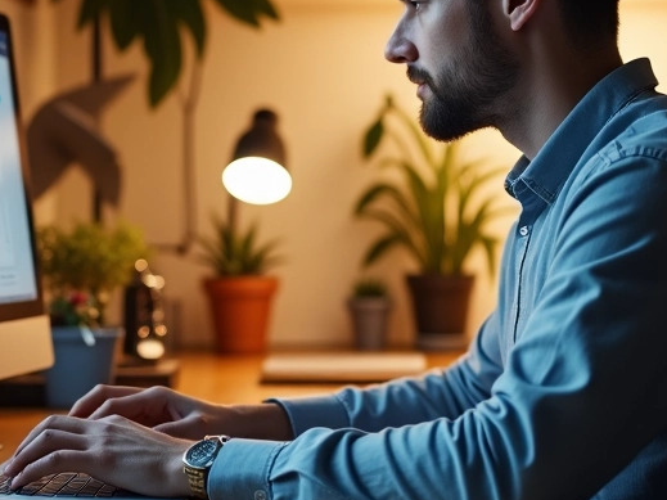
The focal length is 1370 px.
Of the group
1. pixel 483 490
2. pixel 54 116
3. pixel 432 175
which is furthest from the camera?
pixel 432 175

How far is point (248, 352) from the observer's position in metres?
2.97

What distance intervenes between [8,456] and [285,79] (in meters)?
1.73

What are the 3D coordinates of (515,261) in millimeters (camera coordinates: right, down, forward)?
(205, 12, 1551)

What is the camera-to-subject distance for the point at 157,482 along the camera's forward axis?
3.98 feet

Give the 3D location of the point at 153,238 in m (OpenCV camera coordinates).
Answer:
(-0.41, -0.03, 3.17)

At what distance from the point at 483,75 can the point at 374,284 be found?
5.20 feet

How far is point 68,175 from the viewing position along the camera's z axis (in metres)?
3.16

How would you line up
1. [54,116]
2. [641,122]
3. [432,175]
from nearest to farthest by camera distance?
[641,122] < [54,116] < [432,175]

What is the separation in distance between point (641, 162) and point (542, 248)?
25 centimetres

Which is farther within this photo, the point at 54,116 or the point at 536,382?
the point at 54,116

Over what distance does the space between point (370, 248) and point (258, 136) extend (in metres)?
0.76

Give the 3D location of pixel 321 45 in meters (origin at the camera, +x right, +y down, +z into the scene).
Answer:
(-0.03, -0.47, 3.15)

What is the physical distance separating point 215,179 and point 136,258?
855mm

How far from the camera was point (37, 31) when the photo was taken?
2.99 m

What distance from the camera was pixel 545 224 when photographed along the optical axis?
145 cm

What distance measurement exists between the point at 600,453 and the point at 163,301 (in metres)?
1.77

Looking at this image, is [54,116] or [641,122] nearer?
[641,122]

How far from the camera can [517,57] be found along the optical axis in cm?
149

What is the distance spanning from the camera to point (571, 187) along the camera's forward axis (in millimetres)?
1320

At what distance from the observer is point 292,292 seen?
3.17 m

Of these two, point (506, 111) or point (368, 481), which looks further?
point (506, 111)

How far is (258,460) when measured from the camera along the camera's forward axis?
1.17 metres
